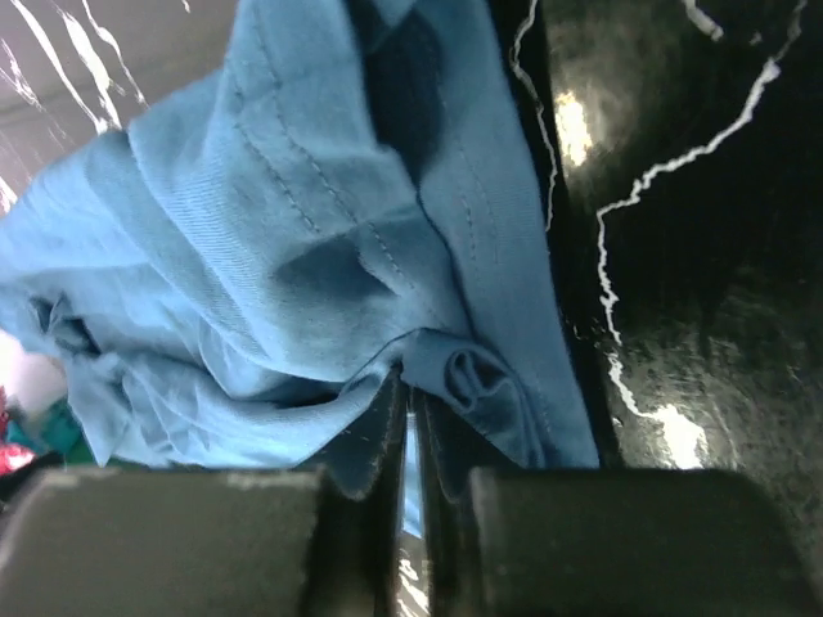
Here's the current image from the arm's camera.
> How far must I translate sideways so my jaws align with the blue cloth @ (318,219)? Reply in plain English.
Probably 17 mm to the left.
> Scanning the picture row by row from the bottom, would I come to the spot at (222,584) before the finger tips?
Yes.
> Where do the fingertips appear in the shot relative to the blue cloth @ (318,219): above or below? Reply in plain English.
The fingertips appear below the blue cloth @ (318,219) in the shot.
